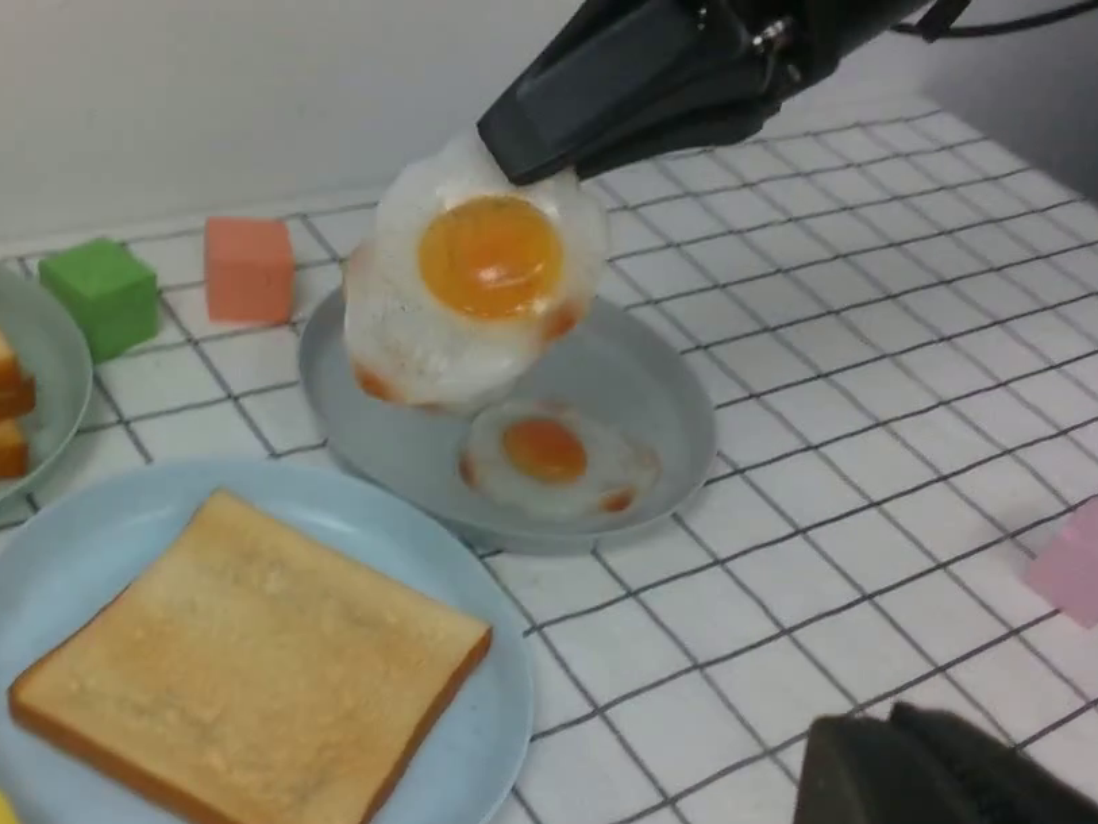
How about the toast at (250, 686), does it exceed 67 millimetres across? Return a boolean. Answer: True
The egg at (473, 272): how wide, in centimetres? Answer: The egg at (473, 272): about 6.2 centimetres.
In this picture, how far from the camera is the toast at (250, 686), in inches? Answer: The depth is 15.1 inches.
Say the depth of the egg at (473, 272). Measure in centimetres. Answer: 33.2 centimetres, roughly.
